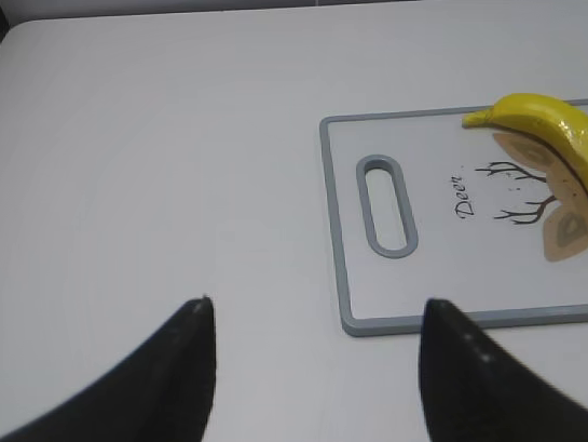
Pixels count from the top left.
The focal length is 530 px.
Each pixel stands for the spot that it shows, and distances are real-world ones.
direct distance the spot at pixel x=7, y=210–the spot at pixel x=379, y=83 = 379 millimetres
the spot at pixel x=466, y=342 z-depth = 96 millimetres
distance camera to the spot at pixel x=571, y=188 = 440 millimetres
